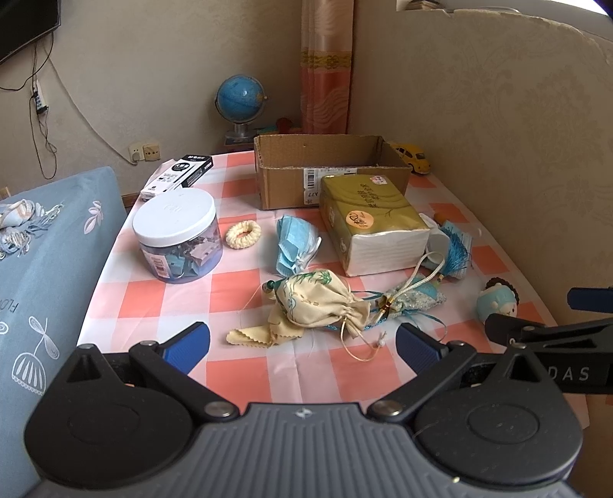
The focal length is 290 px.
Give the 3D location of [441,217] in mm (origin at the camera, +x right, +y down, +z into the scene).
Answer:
(208, -60, 393)

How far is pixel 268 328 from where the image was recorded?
25.1 cm

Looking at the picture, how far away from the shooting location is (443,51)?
0.401 m

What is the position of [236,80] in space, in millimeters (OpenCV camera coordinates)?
(-272, -725, 986)

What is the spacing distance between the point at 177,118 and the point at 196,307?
4.071 ft

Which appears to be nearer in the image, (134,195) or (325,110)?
(325,110)

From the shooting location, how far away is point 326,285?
0.250m

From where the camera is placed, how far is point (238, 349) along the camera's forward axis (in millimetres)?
248

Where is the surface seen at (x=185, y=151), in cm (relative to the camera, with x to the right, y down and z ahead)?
(-59.4, -53.3, 128.8)

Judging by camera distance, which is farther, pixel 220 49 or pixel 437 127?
pixel 220 49

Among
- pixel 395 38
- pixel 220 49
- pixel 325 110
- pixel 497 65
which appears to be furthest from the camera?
pixel 220 49

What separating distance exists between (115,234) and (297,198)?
0.755 meters

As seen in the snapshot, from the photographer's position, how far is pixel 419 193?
1.532 feet

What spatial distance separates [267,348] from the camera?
24.8 centimetres

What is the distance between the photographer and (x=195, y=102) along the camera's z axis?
44.85 inches

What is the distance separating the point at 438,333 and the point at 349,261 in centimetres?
12.1

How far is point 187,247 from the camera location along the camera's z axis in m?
0.282

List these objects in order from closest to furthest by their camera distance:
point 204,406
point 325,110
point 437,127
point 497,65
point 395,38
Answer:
point 204,406 → point 497,65 → point 437,127 → point 395,38 → point 325,110

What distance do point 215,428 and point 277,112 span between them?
56.14 inches

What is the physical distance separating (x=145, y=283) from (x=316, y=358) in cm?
21.8

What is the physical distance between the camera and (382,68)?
648 mm

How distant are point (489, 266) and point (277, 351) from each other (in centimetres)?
30.0

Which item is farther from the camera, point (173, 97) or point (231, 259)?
point (173, 97)
